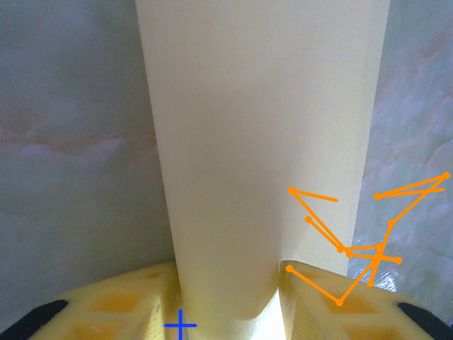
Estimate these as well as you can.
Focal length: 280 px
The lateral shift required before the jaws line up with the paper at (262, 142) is 0.010 m to the right.
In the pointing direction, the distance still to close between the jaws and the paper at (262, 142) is 0.012 m.
